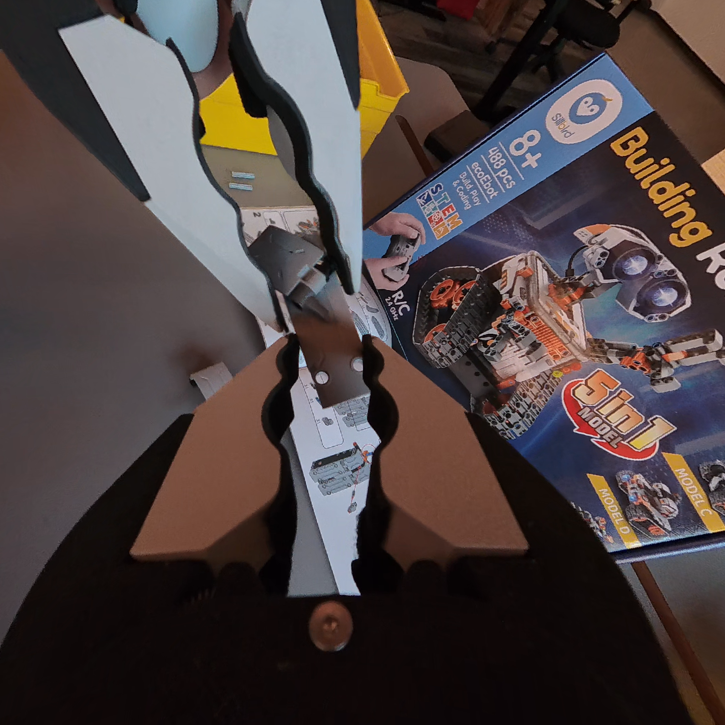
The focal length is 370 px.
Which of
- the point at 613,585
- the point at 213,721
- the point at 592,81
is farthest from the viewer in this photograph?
the point at 592,81

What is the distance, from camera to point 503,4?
278.5cm

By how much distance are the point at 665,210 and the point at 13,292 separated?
0.445 meters

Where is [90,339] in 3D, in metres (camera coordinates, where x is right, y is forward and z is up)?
(-0.199, 0.254, 0.017)

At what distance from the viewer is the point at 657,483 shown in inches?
9.42

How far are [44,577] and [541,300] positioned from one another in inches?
11.74

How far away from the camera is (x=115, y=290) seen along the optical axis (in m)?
0.276

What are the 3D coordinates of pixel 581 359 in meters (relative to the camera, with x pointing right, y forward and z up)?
(0.148, 0.263, 0.002)

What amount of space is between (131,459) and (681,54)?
8027 millimetres

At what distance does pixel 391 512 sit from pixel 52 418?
0.852 ft

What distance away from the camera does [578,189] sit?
0.276 meters

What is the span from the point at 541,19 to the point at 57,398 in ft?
8.374

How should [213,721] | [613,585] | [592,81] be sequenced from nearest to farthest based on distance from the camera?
[213,721] → [613,585] → [592,81]

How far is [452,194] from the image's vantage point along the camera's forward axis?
31.9 centimetres

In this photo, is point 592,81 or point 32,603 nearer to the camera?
point 32,603

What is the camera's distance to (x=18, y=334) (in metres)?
0.235

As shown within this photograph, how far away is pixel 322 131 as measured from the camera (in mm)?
122

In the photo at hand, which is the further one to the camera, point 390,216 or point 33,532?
point 390,216

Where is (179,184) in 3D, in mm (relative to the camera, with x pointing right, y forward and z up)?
(-57, 110, 55)

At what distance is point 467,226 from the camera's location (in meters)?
0.310

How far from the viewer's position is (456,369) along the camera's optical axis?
0.991 ft

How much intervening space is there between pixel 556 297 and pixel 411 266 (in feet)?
0.385
